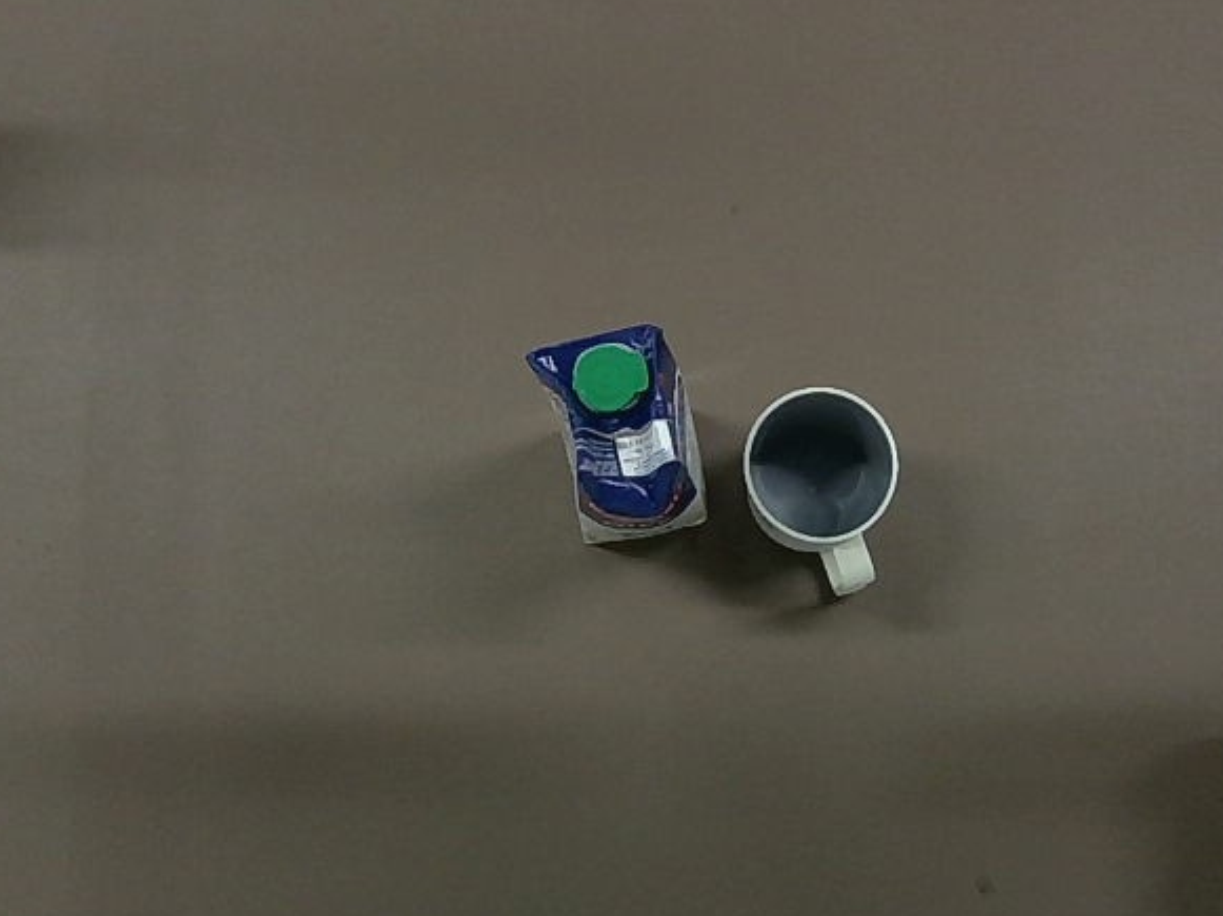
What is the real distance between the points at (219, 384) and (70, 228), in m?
0.133
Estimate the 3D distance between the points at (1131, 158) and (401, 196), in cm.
44.7
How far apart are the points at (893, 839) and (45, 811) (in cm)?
49.3
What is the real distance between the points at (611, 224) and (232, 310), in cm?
23.6
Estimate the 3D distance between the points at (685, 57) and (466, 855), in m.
0.498
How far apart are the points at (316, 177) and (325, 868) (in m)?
0.415
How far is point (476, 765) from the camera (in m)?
0.843
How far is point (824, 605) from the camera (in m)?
0.850
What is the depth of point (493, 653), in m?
0.849
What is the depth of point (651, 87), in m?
0.888
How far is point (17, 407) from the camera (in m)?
0.858
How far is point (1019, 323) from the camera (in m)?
0.873
